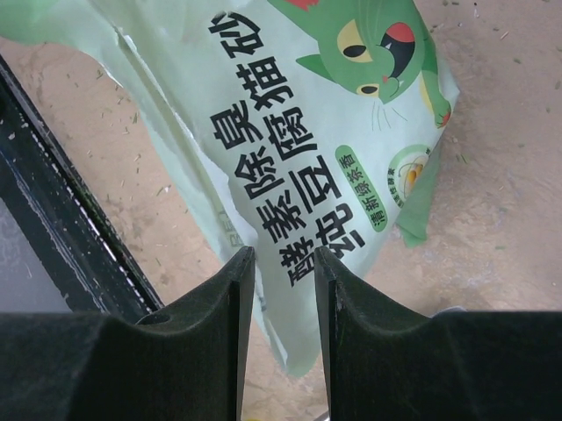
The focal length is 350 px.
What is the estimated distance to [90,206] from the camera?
43.9 centimetres

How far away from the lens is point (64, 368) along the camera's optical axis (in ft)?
0.103

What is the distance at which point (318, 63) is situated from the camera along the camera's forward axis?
0.653 feet

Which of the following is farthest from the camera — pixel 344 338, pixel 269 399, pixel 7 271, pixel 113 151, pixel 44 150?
pixel 7 271

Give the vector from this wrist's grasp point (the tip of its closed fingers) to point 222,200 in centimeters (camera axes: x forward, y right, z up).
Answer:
(2.5, -3.1, 2.3)

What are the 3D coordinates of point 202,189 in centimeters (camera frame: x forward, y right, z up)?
(17.2, -4.2, 1.3)

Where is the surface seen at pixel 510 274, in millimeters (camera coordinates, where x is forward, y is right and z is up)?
(291, 191, -50)

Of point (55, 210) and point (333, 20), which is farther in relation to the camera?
point (55, 210)

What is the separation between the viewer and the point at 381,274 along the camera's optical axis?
12.90 inches

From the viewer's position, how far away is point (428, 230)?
30.9 centimetres

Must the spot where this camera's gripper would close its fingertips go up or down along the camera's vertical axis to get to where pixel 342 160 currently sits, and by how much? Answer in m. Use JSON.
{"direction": "up", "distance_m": 0.047}

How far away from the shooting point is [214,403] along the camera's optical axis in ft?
0.241

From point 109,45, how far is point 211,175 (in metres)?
0.076

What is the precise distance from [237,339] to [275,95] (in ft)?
0.454

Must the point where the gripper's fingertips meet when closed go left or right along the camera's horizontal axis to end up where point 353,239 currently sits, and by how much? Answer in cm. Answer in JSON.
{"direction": "right", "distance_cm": 3.9}

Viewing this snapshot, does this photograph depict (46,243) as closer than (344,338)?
No

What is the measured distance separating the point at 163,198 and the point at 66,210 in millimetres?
158

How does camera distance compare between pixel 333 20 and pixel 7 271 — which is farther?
pixel 7 271

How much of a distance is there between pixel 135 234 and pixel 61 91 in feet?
0.680

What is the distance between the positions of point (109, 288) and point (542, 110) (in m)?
0.497

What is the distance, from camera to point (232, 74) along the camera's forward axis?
0.595 ft

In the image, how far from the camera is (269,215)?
0.182m

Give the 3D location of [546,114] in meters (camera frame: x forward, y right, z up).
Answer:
(0.269, 0.205, 0.080)

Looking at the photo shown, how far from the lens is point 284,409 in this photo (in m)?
0.382

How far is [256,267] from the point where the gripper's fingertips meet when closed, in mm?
31

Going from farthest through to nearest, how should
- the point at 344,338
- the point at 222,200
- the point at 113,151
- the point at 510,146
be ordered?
1. the point at 113,151
2. the point at 510,146
3. the point at 222,200
4. the point at 344,338

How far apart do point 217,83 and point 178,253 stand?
26.8cm
